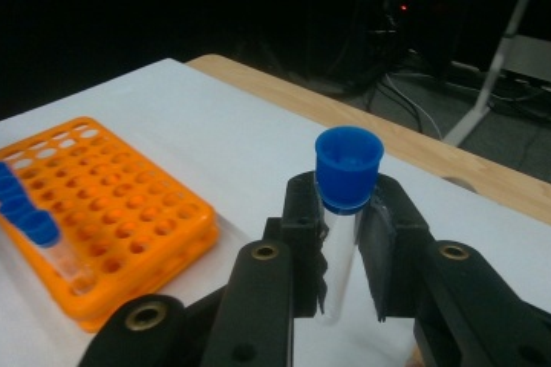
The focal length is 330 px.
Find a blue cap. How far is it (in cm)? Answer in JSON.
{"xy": [349, 149], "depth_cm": 7.4}
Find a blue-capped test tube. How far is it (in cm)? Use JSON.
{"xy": [39, 225], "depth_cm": 18.6}
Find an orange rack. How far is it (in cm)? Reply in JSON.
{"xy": [136, 225], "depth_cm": 27.2}
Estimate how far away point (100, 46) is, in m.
1.05
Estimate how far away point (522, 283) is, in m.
0.29
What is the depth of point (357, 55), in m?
1.57
